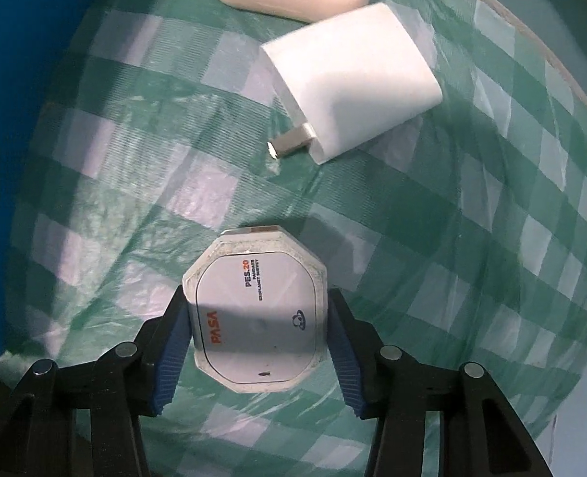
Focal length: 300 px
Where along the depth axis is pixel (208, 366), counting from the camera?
About 10.4 centimeters.
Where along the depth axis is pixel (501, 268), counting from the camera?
About 14.4 centimeters.
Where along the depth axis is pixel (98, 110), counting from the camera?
About 11.2 centimeters.
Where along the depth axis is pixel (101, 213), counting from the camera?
About 12.1 centimeters.
